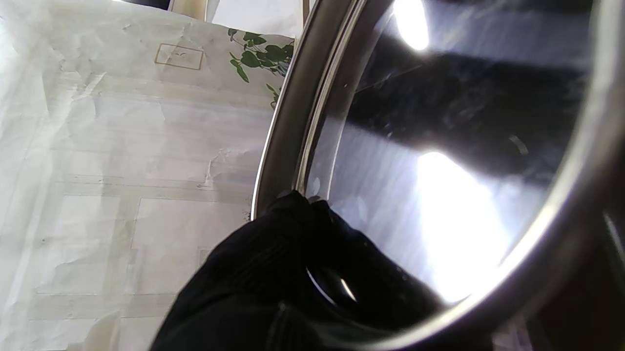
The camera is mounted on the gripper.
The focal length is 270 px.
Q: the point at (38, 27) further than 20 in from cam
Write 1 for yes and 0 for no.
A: 1
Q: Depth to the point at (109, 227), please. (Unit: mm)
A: around 606 mm
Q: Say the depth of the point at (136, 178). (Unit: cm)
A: around 65.4 cm
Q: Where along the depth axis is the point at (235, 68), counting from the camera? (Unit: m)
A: around 0.859 m
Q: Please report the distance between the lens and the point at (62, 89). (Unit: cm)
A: around 69.3 cm
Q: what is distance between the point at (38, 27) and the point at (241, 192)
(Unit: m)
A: around 0.768 m
